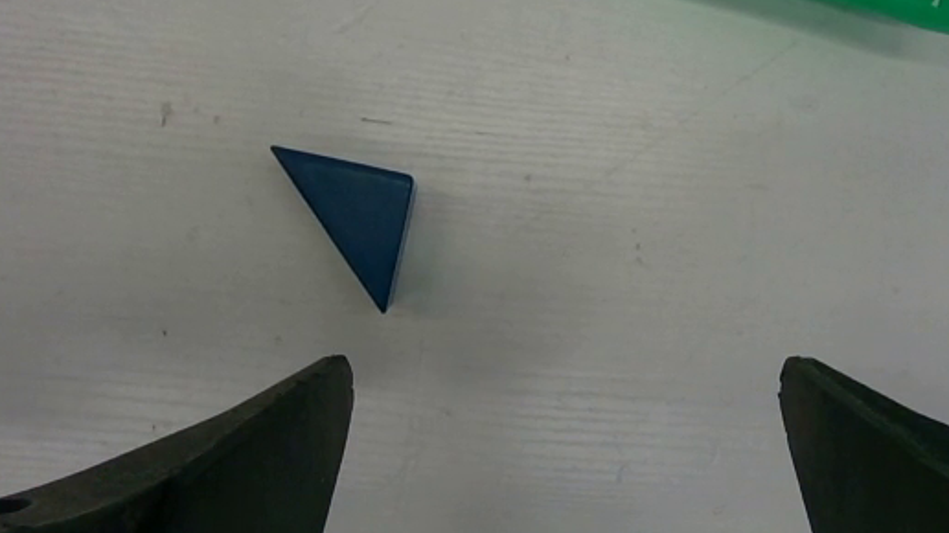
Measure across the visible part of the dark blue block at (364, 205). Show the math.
True span: about 2.6 cm
Opposite edges: (327, 230), (406, 177)
Span in pixels = sqrt((406 - 327)^2 + (230 - 177)^2) = 95 px
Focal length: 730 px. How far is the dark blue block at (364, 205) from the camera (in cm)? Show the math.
Depth = focal length * true span / span in pixels = 730 * 2.6 / 95 = 20.0 cm
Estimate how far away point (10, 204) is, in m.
0.21
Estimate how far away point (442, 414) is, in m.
0.24
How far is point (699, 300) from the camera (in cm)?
24.8
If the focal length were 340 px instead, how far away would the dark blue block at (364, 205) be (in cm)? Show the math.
Depth = focal length * true span / span in pixels = 340 * 2.6 / 95 = 9.3 cm
